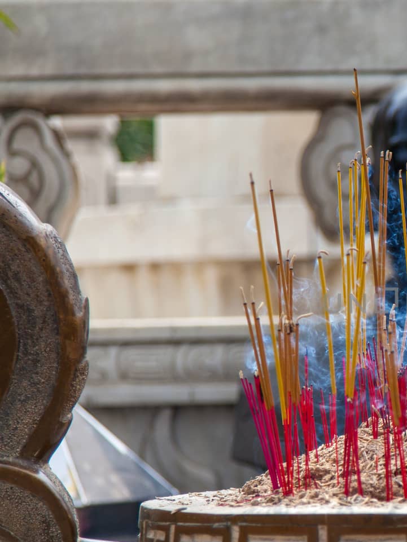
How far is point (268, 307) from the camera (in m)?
2.494
